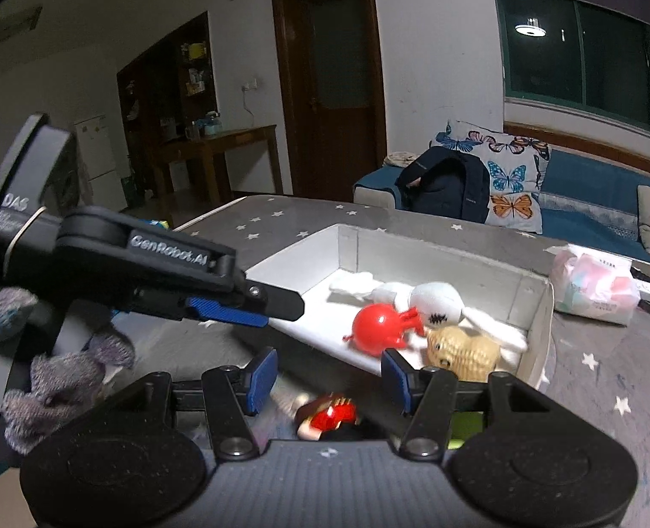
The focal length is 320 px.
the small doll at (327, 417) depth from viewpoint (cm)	19.6
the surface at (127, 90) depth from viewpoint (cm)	336.1
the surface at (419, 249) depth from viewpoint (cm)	35.7
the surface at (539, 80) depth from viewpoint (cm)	170.6
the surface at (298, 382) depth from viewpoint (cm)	28.0
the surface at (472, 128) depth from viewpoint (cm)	151.8
